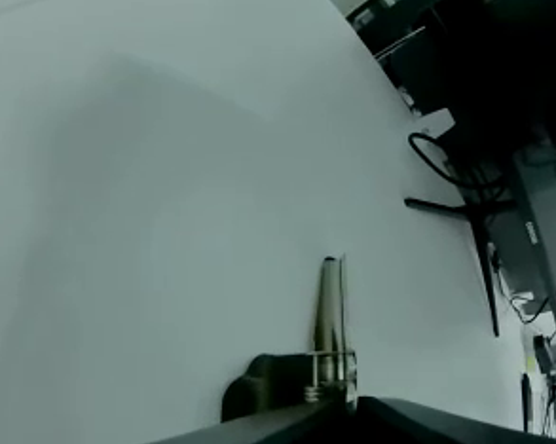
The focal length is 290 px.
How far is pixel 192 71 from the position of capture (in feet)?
0.54

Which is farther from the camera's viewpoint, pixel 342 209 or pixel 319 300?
pixel 342 209

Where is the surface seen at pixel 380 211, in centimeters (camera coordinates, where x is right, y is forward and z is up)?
(8.9, 24.3, 1.1)

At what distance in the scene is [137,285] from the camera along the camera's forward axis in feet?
0.35

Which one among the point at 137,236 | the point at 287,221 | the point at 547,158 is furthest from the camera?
the point at 547,158

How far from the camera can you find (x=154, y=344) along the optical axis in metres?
0.10

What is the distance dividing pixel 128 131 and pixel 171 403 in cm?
11.2

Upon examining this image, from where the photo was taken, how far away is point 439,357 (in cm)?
22.5

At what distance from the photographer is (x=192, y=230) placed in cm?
13.0

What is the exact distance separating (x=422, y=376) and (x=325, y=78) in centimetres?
28.9

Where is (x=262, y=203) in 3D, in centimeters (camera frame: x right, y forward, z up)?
(-0.8, 16.1, 1.0)

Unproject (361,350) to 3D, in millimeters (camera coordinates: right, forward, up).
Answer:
(51, 166, -82)

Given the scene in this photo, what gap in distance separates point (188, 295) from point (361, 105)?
271mm

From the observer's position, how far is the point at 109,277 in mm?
101

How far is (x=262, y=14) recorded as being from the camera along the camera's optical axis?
239mm

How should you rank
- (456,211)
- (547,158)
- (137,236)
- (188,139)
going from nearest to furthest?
(137,236) < (188,139) < (547,158) < (456,211)

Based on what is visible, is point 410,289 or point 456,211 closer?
point 410,289

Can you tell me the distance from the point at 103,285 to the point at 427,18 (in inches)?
12.10

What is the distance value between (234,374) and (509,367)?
574mm

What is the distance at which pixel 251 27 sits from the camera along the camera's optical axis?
21.9cm

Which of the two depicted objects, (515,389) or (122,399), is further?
(515,389)

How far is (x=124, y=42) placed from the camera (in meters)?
0.14

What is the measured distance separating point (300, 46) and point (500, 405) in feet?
1.84
